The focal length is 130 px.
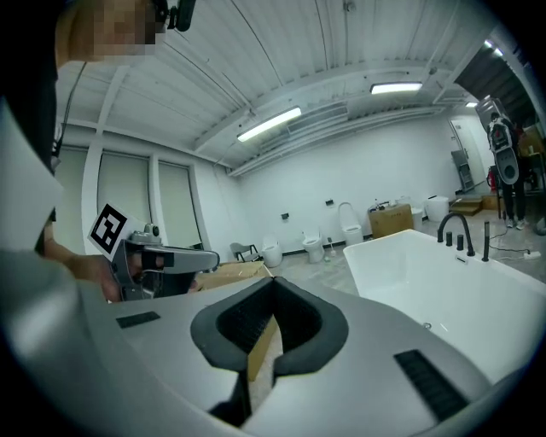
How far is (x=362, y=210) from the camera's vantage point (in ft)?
8.756

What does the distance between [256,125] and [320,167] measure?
181.1 cm

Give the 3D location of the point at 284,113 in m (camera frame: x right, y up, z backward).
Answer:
(0.171, 1.606, -1.740)

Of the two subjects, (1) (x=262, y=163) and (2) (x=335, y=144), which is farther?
(1) (x=262, y=163)

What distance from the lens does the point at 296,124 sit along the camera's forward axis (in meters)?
2.284

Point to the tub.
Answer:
(461,286)

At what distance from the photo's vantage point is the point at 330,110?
1.977 meters

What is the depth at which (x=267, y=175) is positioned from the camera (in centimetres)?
349.4

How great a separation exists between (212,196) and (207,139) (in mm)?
1199

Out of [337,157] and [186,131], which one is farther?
[337,157]

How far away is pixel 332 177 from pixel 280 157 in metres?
1.431

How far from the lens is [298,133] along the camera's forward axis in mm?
2541

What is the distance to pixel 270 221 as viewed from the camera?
3521mm

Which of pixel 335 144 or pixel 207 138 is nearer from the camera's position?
pixel 207 138

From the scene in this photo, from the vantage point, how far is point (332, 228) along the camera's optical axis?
2.951 meters

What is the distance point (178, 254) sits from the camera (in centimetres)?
14.3

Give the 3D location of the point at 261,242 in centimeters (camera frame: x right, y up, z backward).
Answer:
(-35.0, -81.3, -364.6)

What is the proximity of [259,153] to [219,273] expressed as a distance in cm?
307.2
